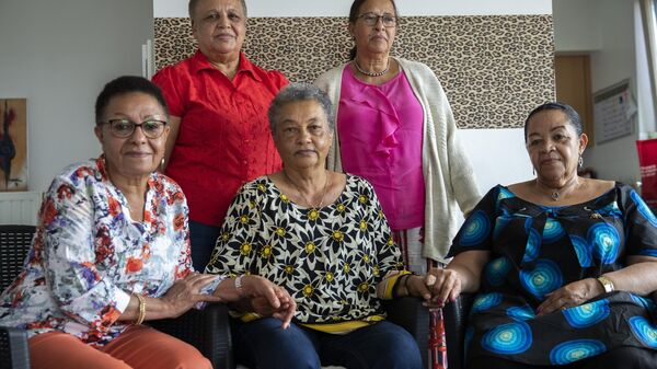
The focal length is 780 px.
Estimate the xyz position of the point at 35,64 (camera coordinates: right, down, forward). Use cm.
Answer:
(-290, -119, 777)

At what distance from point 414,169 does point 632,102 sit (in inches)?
209

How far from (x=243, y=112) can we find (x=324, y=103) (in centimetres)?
41

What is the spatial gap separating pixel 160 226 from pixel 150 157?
0.67 ft

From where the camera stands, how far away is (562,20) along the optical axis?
8.38 m

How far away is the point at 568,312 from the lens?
90.4 inches

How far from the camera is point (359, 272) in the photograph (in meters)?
2.50

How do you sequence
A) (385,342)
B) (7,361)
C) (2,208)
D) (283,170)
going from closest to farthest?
(7,361)
(385,342)
(283,170)
(2,208)

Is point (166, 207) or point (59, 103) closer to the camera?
point (166, 207)

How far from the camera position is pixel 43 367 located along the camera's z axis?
1899 mm

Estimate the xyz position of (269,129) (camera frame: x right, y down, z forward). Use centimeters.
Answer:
(-22, -21, 294)

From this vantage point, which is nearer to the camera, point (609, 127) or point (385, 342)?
point (385, 342)

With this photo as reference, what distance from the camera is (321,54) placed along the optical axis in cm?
400

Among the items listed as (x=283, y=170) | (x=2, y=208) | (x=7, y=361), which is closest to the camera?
(x=7, y=361)

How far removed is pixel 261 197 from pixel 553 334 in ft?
3.23

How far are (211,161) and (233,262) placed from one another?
1.76 ft

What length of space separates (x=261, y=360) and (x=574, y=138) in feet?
4.20

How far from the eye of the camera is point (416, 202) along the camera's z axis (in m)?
3.08

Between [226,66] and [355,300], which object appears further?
[226,66]

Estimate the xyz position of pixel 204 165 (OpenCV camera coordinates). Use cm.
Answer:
(-45, -7, 286)

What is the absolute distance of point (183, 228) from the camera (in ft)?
7.72

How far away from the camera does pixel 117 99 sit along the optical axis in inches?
86.6

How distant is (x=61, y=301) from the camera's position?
6.50ft
